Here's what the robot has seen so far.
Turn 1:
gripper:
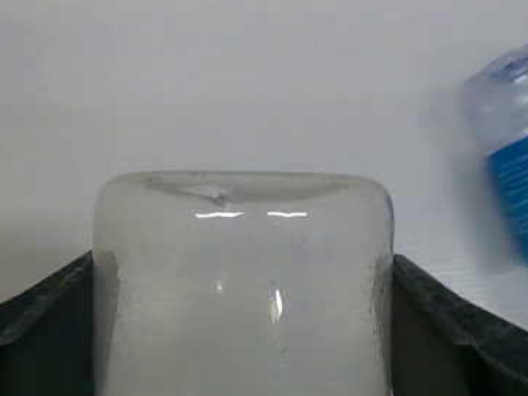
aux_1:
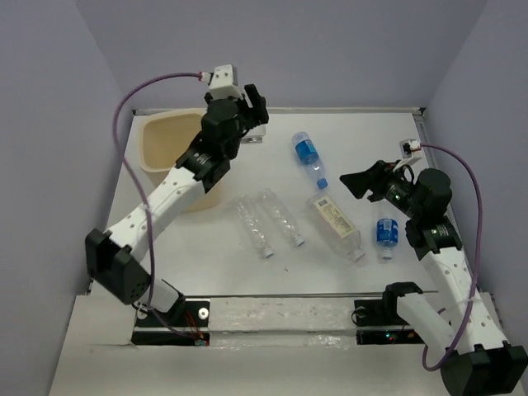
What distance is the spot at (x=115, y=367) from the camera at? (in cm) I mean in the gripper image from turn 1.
Around 12.8 centimetres.
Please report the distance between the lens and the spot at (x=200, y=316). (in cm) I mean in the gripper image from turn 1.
Around 13.0 centimetres.
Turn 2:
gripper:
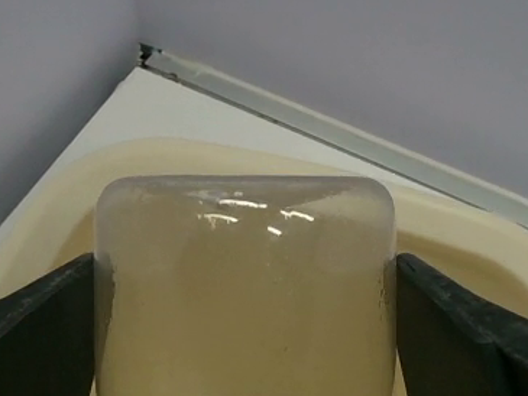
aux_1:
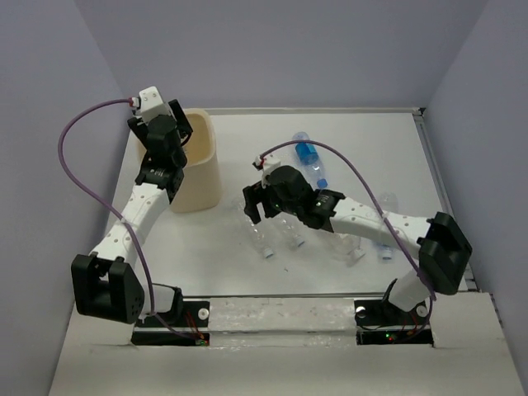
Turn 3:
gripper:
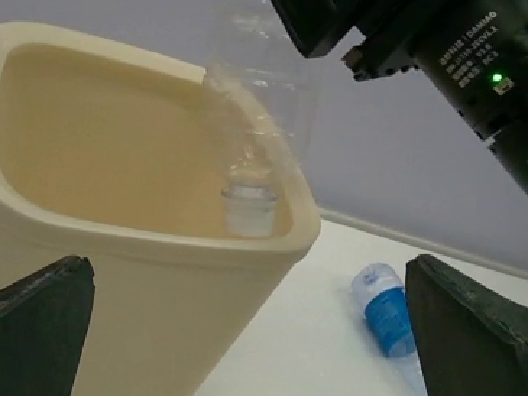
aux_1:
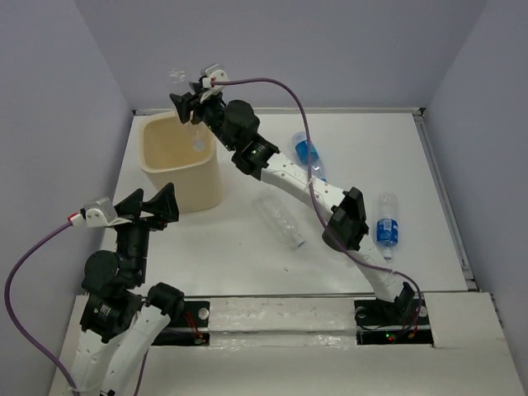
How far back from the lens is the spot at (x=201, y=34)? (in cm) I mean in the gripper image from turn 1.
Around 32.3 centimetres.
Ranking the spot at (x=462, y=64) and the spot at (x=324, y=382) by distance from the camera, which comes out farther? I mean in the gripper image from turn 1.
The spot at (x=462, y=64).
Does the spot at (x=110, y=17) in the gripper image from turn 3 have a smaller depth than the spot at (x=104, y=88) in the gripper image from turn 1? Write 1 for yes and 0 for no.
0
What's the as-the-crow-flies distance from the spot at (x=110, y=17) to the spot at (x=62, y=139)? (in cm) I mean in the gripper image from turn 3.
Around 31.2 centimetres.
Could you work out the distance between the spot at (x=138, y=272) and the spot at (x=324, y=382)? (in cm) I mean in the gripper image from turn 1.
Around 5.0 centimetres.
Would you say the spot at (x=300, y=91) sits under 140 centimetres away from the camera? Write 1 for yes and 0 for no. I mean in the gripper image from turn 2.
1
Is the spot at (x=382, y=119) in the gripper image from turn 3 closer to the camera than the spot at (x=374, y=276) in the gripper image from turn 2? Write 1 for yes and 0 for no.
0
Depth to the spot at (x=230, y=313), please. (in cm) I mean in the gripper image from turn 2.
Around 13.4 centimetres.
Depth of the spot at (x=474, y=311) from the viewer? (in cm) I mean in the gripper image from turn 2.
Around 10.0 centimetres.
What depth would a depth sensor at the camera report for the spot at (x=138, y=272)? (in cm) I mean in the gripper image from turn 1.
Around 13.0 centimetres.
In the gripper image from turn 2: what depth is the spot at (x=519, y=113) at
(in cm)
Around 49.2 centimetres.
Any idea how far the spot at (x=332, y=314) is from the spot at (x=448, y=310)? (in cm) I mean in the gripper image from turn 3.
Around 60.1 centimetres.
